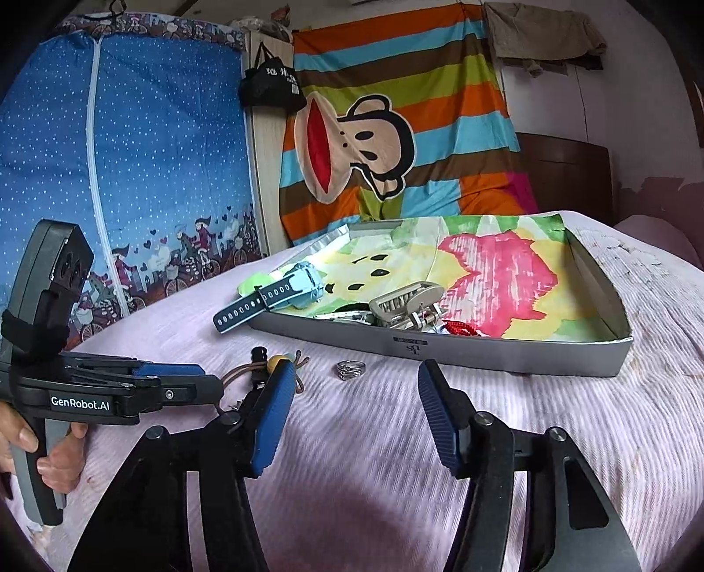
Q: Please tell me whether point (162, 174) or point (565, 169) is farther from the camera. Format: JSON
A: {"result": "point (565, 169)"}
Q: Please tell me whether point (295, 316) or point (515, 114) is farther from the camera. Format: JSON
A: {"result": "point (515, 114)"}
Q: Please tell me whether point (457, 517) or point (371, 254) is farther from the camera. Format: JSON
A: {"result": "point (371, 254)"}
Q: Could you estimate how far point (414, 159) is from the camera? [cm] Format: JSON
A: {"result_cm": 126.6}
